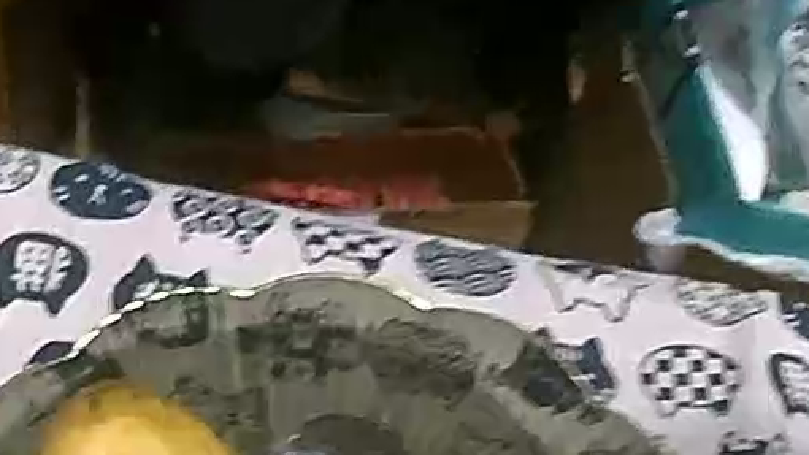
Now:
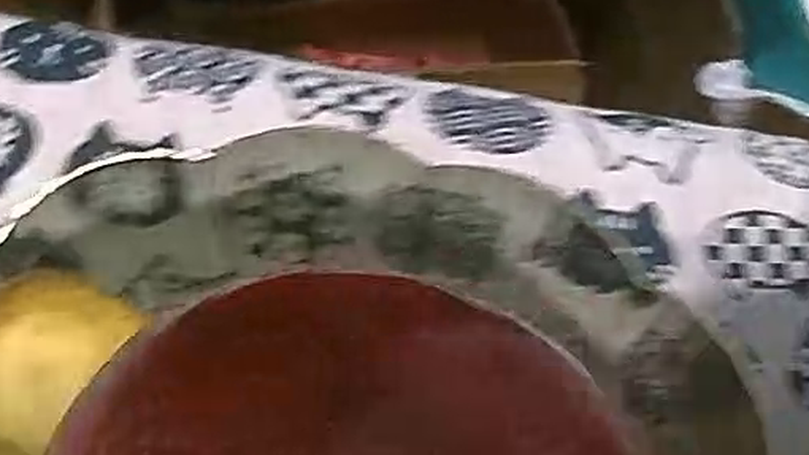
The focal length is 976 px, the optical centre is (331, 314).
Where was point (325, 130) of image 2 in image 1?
[339, 276]
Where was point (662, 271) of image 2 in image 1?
[605, 394]
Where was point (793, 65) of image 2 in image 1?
[719, 215]
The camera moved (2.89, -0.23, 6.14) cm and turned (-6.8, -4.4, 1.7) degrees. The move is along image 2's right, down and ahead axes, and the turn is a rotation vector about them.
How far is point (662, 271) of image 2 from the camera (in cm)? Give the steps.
In image 1: (605, 394)
Lens distortion: too large to triangulate
Estimated depth ≈ 29.2 cm
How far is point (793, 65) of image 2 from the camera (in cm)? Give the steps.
In image 1: (719, 215)
Lens distortion: too large to triangulate
Estimated depth ≈ 40.1 cm
